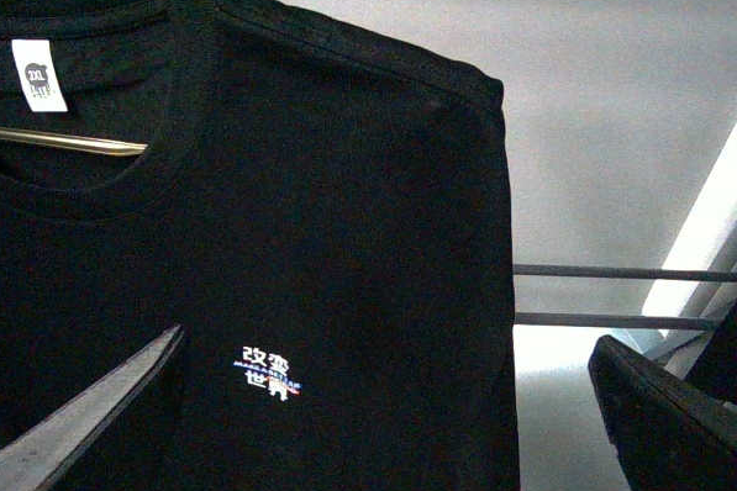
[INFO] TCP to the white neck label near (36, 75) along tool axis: 0.159 meters
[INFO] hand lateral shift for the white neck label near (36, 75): left by 0.152 meters
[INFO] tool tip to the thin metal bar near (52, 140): 0.218 meters
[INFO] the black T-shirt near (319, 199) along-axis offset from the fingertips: 0.138 meters
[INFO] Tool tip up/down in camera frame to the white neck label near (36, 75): up
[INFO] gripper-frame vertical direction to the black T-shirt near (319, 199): down
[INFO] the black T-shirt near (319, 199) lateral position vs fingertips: left by 0.021 meters
